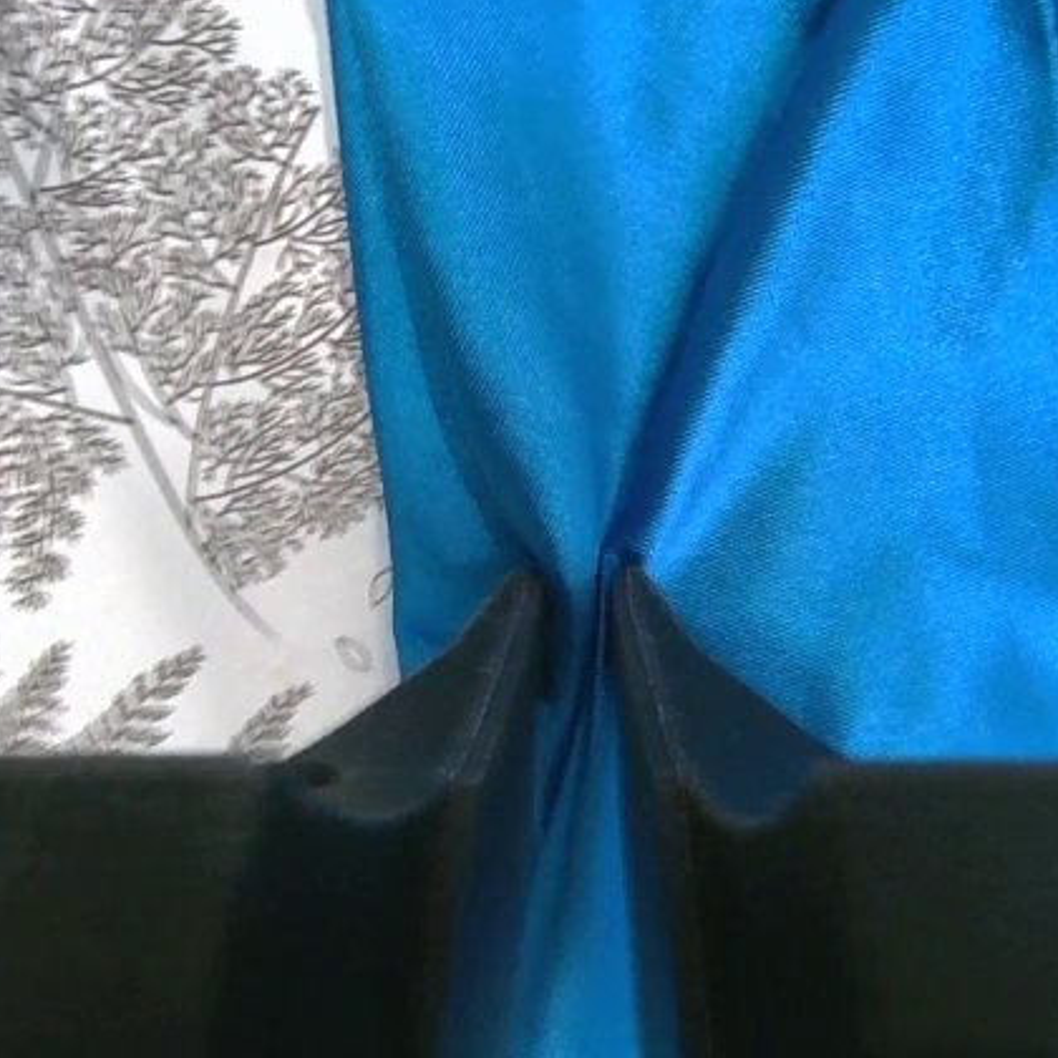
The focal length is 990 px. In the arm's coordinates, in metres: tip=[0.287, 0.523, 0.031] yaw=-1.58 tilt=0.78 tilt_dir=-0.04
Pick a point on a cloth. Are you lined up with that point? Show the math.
Cloth: pixel (872, 238)
Spot straight below the gripper: (576, 591)
Gap right in the image ≈ 0.044 m
Gap up in the image ≈ 0.052 m
Image right, in the arm's axes = (cos(yaw), sin(yaw)) = (cos(-1.58), sin(-1.58)) = (-0.009, -1.000)
Image up, in the arm's axes = (-sin(yaw), cos(yaw)) = (1.000, -0.009)
Move = gap right · image right + gap up · image up = 0.044 · (-0.009, -1.000) + 0.052 · (1.000, -0.009) = (0.052, -0.044) m
Target = tip + move = (0.287, 0.523) + (0.052, -0.044) = (0.339, 0.479) m
Length of the move = √(0.052² + (-0.044)²) = 0.068 m
Lined up (within 0.02 m)? 0.068 ≥ 0.02, so no
